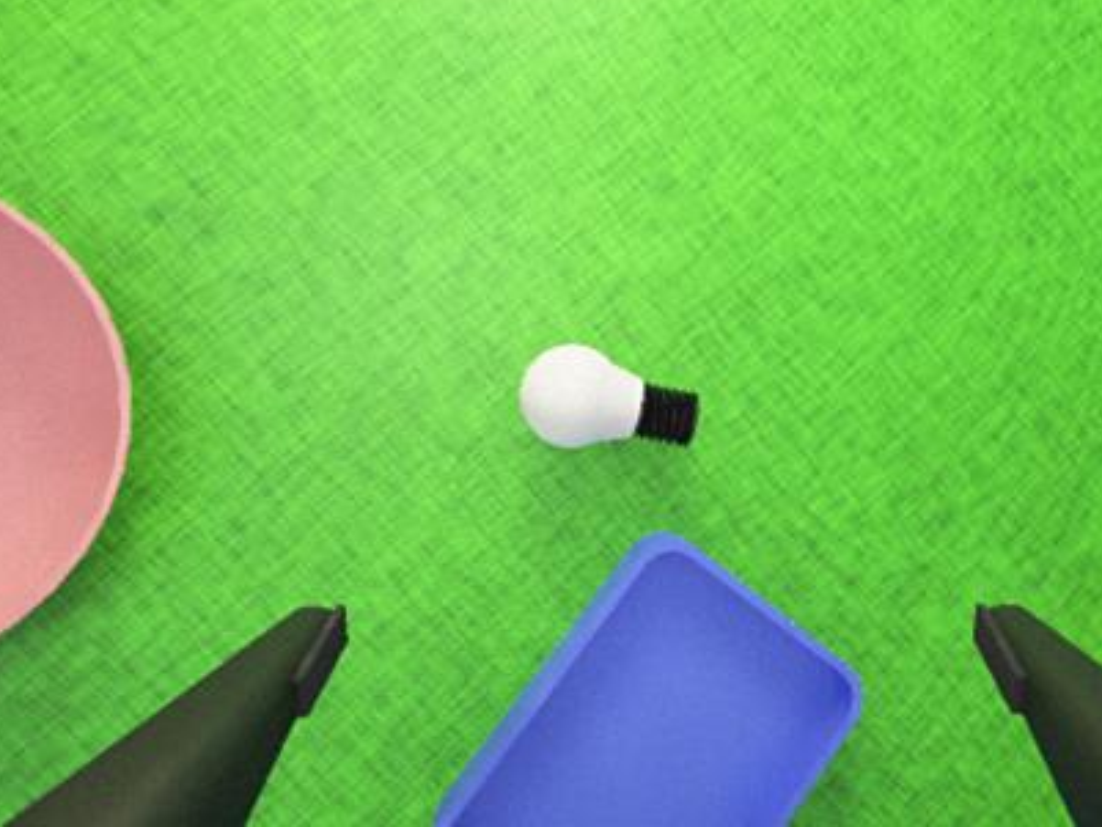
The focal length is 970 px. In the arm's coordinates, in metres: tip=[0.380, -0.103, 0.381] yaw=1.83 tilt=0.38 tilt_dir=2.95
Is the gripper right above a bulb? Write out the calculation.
Bulb: pixel (600, 402)
Spot straight below the gripper: (552, 468)
Error right in the image ≈ 0.016 m
Error up in the image ≈ 0.031 m
Image right, in the arm's axes = (cos(yaw), sin(yaw)) = (cos(1.83), sin(1.83)) = (-0.256, 0.967)
Image up, in the arm's axes = (-sin(yaw), cos(yaw)) = (-0.967, -0.256)
Move = error right × image right + error up × image up = 0.016 × (-0.256, 0.967) + 0.031 × (-0.967, -0.256) = (-0.034, 0.008) m
Goal = tip + move = (0.380, -0.103) + (-0.034, 0.008) = (0.346, -0.095) m
Length of the move = √((-0.034)² + 0.008²) = 0.035 m
Lined up (within 0.02 m)? 0.035 ≥ 0.02, so no
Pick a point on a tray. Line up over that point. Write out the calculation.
Tray: pixel (663, 710)
Spot straight below the gripper: (552, 468)
Error right in the image ≈ 0.051 m
Error up in the image ≈ -0.110 m
Image right, in the arm's axes = (cos(yaw), sin(yaw)) = (cos(1.83), sin(1.83)) = (-0.256, 0.967)
Image up, in the arm's axes = (-sin(yaw), cos(yaw)) = (-0.967, -0.256)
Move = error right × image right + error up × image up = 0.051 × (-0.256, 0.967) + (-0.110) × (-0.967, -0.256) = (0.093, 0.077) m
Goal = tip + move = (0.380, -0.103) + (0.093, 0.077) = (0.473, -0.026) m
Length of the move = √(0.093² + 0.077²) = 0.121 m
Already lined up (within 0.02 m)? 0.121 ≥ 0.02, so no
